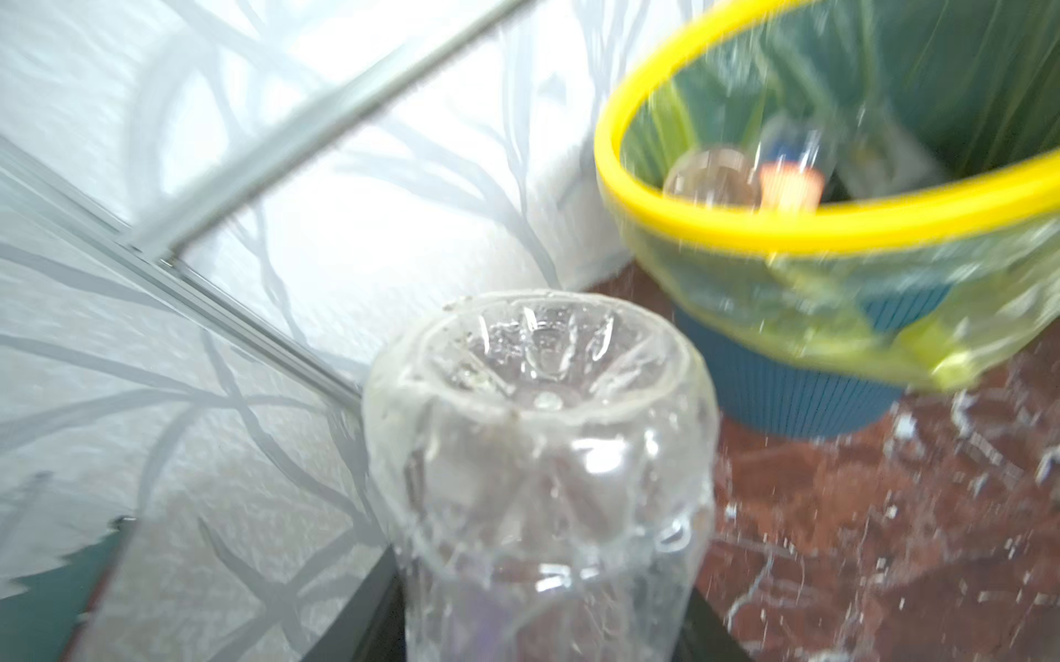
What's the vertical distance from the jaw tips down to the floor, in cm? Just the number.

33.8

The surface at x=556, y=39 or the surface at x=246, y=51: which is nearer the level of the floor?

surface at x=556, y=39

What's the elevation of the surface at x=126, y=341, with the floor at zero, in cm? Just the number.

33.4

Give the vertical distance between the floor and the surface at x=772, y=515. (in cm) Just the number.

0.0

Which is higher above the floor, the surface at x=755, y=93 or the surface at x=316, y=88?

surface at x=316, y=88

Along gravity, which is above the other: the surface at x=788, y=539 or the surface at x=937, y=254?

surface at x=937, y=254

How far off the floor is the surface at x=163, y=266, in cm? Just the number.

35.0

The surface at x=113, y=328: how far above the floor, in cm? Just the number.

34.7

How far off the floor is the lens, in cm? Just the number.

43.4

